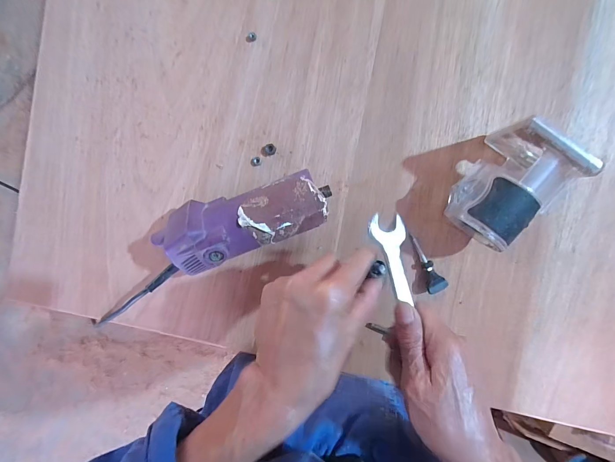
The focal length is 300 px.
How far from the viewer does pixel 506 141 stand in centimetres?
32.5

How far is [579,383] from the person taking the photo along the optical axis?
1.190 ft

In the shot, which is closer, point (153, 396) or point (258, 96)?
point (258, 96)

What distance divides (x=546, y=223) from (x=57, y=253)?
60.6cm

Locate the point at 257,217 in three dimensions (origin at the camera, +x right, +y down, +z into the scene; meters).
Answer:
(-0.051, -0.013, 0.312)

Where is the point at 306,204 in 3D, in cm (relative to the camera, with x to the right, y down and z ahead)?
(-0.1, -2.7, 30.9)

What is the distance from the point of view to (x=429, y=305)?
369 mm

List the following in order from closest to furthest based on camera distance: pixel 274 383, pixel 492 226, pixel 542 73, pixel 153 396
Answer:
1. pixel 274 383
2. pixel 492 226
3. pixel 542 73
4. pixel 153 396

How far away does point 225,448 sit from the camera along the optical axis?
20.9cm

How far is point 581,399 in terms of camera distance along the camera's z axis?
1.189 ft

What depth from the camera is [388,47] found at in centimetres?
35.6

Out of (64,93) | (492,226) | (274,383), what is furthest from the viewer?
(64,93)

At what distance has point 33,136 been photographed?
0.39m

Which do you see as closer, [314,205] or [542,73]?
[314,205]

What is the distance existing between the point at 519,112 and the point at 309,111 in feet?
0.79

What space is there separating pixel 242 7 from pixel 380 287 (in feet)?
1.19

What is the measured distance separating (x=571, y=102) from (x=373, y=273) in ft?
1.02

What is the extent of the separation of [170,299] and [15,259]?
20.8 cm

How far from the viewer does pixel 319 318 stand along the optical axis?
8.16 inches

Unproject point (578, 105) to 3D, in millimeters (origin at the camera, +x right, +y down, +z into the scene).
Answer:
(307, -142, 344)

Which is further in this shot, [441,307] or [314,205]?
[441,307]

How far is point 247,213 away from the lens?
31.3 cm

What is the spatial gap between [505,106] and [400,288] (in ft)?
0.84
